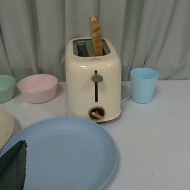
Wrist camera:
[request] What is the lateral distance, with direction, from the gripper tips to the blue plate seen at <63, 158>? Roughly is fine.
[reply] 0.06 meters to the left
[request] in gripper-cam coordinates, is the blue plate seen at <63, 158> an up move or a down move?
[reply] down
